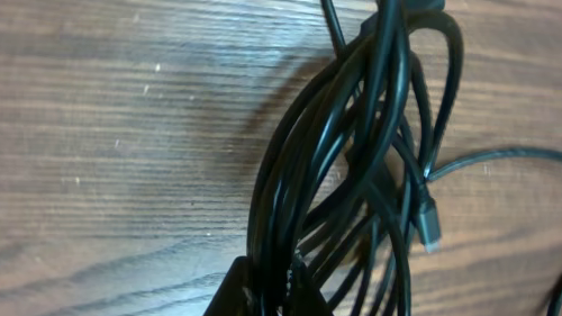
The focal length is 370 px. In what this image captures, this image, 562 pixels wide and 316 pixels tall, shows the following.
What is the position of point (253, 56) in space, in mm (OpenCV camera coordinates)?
(-13, -46, 165)

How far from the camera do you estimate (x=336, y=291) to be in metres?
0.183

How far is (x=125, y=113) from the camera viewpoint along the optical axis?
0.160 m

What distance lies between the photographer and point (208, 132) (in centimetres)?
16.7

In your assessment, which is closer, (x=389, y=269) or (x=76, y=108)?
(x=76, y=108)

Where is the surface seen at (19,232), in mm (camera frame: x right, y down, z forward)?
(-117, 33, 161)

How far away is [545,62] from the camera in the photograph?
0.187 metres

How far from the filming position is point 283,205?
0.302 feet

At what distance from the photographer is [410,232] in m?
0.178

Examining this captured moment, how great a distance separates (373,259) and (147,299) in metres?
0.110

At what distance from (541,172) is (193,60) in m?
0.189

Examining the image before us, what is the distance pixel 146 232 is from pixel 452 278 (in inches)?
6.26

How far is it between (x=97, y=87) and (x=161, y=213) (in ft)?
0.205

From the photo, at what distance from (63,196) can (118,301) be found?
0.056 meters

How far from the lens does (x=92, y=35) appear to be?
154 mm

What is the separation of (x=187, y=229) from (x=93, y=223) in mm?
42

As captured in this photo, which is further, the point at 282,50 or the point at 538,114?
the point at 538,114

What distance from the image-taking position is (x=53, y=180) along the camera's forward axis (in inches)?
6.28

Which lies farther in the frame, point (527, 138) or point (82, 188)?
point (527, 138)

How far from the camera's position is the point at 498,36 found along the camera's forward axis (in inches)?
7.14

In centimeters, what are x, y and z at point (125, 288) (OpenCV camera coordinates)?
(-7.3, 6.1, 17.1)
